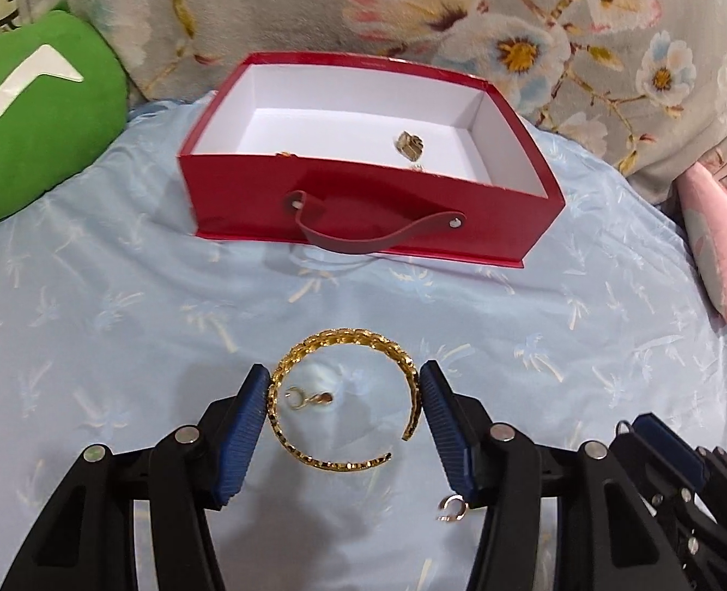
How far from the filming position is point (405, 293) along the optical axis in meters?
0.277

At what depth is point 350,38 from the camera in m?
0.365

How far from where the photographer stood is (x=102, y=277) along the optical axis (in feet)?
0.754

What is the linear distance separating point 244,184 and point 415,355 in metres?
0.183

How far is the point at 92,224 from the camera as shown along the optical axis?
0.260 metres

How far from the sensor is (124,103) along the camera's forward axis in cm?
34.4

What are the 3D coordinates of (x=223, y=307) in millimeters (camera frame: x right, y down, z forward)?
(-106, 10, 238)

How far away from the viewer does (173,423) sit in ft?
0.595

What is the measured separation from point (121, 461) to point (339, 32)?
0.499 metres

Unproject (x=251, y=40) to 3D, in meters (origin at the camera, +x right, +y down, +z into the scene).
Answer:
(-0.150, -0.353, 0.347)

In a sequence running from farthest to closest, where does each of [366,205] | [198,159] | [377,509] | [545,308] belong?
[545,308], [366,205], [198,159], [377,509]

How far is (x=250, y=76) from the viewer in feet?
1.155

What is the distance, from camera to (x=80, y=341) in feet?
0.634

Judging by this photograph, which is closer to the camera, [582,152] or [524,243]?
[524,243]

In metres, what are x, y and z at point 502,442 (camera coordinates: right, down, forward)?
(0.036, 0.037, 0.074)

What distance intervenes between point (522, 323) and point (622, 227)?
35.0 centimetres

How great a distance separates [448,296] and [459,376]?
7.3 centimetres

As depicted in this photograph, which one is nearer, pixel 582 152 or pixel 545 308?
pixel 545 308

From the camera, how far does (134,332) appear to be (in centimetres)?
21.0

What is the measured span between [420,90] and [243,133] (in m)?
0.243

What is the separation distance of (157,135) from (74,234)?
177 millimetres

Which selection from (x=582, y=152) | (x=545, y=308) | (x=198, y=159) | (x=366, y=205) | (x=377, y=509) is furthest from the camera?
(x=582, y=152)

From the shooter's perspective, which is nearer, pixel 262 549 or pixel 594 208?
pixel 262 549
